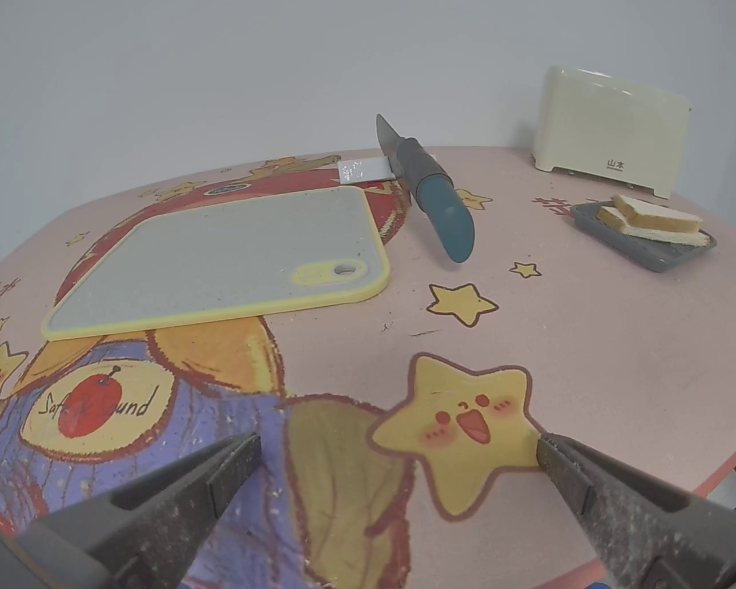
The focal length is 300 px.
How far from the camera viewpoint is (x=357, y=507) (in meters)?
0.080

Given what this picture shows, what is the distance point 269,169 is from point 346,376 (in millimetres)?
430

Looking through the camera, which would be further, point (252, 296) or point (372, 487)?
point (252, 296)

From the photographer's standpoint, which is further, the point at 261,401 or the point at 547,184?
the point at 547,184

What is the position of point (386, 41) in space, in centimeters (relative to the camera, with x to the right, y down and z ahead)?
(2.5, -43.6, 42.4)

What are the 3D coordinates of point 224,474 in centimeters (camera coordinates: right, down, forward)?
(-4.3, 5.2, 7.5)

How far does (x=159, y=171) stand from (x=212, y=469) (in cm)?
62.2

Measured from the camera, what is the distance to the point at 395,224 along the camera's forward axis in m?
0.239

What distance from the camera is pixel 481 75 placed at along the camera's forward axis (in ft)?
1.530

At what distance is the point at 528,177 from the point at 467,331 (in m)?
0.335

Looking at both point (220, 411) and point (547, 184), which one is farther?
point (547, 184)

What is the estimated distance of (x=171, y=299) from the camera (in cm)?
17.1

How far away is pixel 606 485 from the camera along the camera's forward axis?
0.171 feet

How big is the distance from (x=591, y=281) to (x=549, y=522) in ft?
0.500

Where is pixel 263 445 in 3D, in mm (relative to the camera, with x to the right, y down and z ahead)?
(-38, 54, 98)

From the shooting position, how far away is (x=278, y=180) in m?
0.381

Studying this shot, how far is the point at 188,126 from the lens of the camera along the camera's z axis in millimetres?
457

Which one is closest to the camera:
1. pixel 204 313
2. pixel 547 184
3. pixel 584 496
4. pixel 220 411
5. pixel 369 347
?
pixel 584 496

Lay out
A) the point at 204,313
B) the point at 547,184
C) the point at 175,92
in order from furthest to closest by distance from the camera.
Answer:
the point at 175,92 > the point at 547,184 > the point at 204,313

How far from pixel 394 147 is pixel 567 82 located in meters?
0.301

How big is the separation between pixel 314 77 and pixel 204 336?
1.625ft

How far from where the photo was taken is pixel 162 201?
14.64 inches

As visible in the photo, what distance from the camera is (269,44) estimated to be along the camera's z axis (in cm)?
40.3
